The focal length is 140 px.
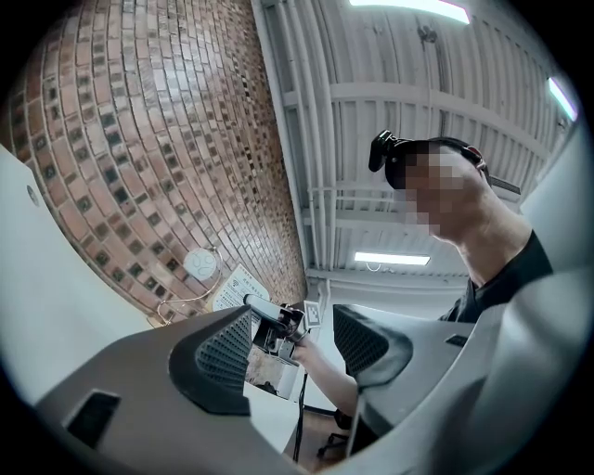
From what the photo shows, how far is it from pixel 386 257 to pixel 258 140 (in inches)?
89.09

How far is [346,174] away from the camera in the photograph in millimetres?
1712

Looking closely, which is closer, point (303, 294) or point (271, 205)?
point (271, 205)

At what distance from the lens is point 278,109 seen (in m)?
1.055

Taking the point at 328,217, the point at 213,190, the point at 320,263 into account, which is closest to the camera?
the point at 213,190

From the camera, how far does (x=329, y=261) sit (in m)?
2.628

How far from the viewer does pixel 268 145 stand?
1.055 metres

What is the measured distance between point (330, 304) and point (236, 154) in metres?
3.044

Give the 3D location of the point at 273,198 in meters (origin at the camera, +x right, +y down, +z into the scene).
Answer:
(-0.180, -0.342, 1.270)

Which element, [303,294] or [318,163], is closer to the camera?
[318,163]

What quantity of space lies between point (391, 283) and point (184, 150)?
3293 mm

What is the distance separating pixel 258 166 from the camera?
0.984 meters

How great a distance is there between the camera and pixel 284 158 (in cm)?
134.1

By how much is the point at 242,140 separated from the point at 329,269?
261.2cm

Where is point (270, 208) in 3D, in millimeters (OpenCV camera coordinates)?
(-201, -250, 1251)

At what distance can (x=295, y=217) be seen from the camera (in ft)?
6.146

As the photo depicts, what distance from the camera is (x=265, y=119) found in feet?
3.068
